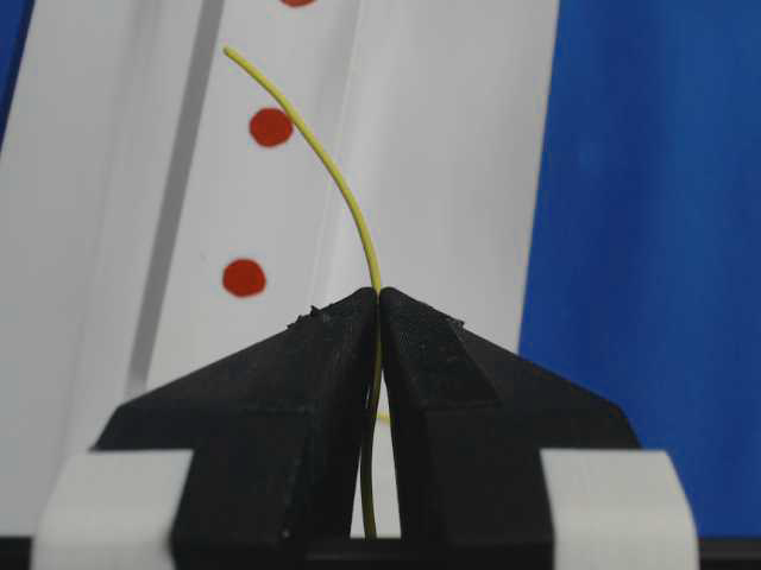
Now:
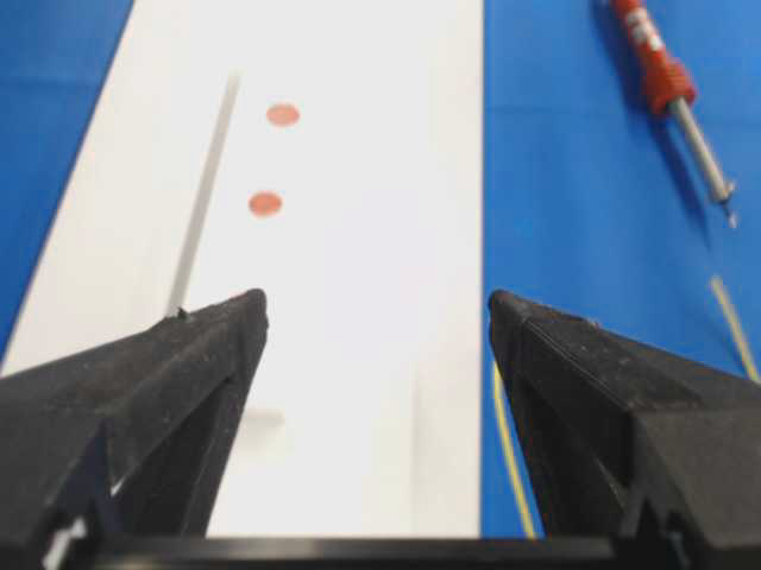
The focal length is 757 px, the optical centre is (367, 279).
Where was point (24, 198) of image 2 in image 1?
out of view
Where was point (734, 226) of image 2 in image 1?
out of view
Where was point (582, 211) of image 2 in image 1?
[682, 149]
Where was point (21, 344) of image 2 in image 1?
out of view
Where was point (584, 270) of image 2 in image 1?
[671, 234]
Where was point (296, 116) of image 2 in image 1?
out of view
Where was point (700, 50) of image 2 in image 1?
out of view
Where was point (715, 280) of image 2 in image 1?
out of view
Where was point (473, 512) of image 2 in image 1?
hidden
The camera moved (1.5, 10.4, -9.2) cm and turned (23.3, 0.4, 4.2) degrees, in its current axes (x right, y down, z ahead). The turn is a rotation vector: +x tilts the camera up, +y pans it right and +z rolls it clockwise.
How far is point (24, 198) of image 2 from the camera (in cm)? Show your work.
Match in image 1: out of view, so can't triangulate
Depth by eye: about 41.1 cm
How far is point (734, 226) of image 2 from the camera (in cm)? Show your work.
Match in image 1: out of view, so can't triangulate
Depth by eye: about 40.5 cm
